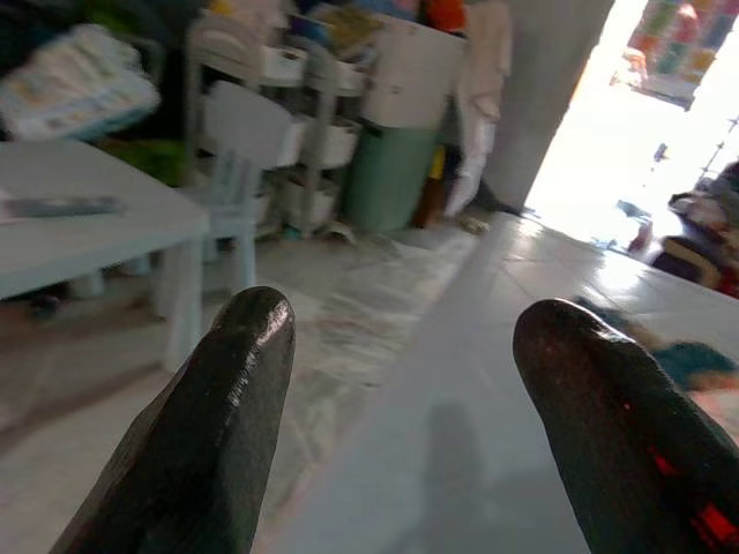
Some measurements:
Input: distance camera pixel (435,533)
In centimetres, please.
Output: Pixel (435,533) is at a depth of 22.3 cm.
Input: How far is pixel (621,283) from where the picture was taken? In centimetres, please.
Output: The distance between the lens and pixel (621,283) is 59.8 cm.
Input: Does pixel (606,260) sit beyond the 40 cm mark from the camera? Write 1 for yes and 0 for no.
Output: 1
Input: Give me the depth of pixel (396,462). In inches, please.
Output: Pixel (396,462) sits 9.9 in from the camera.
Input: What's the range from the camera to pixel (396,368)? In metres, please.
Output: Seen from the camera, pixel (396,368) lies at a depth of 0.322 m.
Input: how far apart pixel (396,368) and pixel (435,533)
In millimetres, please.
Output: Measured point to point, pixel (396,368) and pixel (435,533) are 117 mm apart.
